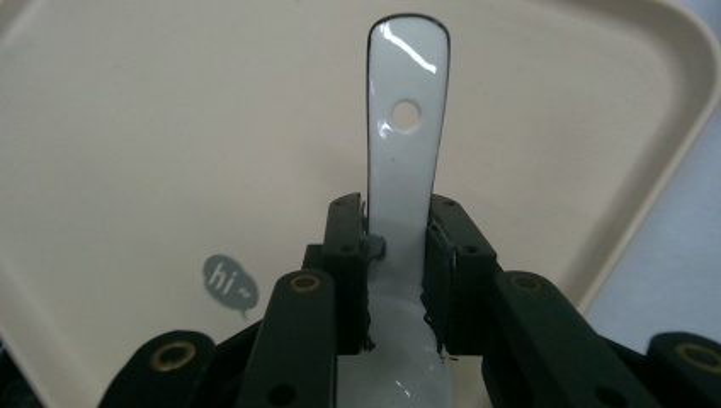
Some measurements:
how far away is the spot at pixel (662, 181) from the camera in this shot
Answer in centimetres. No need to be exact. Leave out the unit.
12

30 centimetres: is the spot at pixel (495, 155) farther than that from the camera? Answer yes or no.
No

Of the spot at pixel (38, 150) and the spot at pixel (618, 29), which sits deeper in the scene?
spot at pixel (38, 150)

The spot at pixel (97, 305) is it farther from camera than the spot at pixel (82, 55)? Answer yes or no.
No

